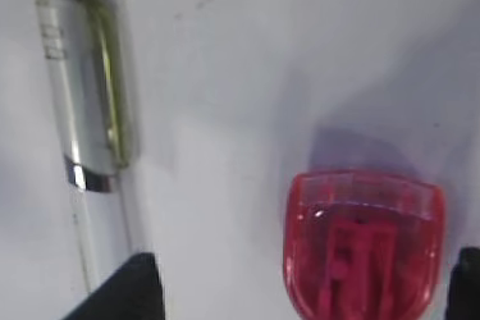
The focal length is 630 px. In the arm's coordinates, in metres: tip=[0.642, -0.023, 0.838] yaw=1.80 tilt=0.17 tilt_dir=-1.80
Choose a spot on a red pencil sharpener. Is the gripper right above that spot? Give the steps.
Red pencil sharpener: at (362, 231)
Where the gripper would land: (314, 211)
Gap right in the picture ≈ 0.011 m
Gap up in the picture ≈ -0.004 m
Picture right, in the arm's axes = (cos(yaw), sin(yaw)) = (cos(1.80), sin(1.80)) = (-0.227, 0.974)
Picture up, in the arm's axes = (-sin(yaw), cos(yaw)) = (-0.974, -0.227)
Move = gap right * picture right + gap up * picture up = 0.011 * (-0.227, 0.974) + (-0.004) * (-0.974, -0.227) = (0.001, 0.012) m
New position = tip + move = (0.642, -0.023) + (0.001, 0.012) = (0.643, -0.011) m
Distance to move = sqrt(0.001^2 + 0.012^2) = 0.012 m
Lined up (within 0.02 m)? 0.012 < 0.02, so yes
